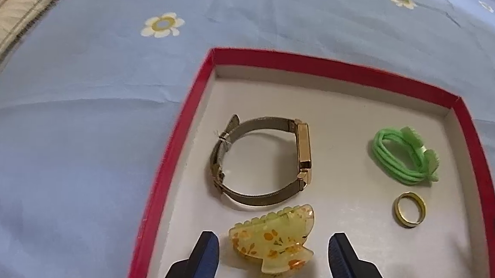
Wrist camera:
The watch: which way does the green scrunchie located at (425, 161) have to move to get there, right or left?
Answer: Left.
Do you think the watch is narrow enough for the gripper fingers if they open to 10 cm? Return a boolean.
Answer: True
